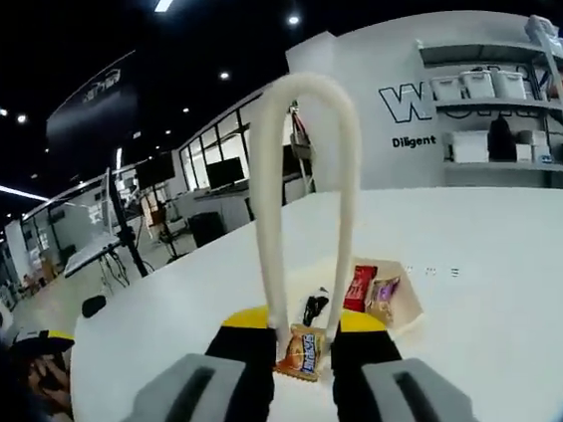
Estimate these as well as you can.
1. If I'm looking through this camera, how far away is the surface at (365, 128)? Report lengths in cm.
219.0 centimeters
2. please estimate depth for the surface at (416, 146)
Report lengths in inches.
74.4 inches
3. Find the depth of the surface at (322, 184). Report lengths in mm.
2649 millimeters
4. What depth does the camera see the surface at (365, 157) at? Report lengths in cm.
231.0 centimeters
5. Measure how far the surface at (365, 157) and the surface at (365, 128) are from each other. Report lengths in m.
0.353 meters
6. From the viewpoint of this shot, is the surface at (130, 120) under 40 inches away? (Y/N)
Y
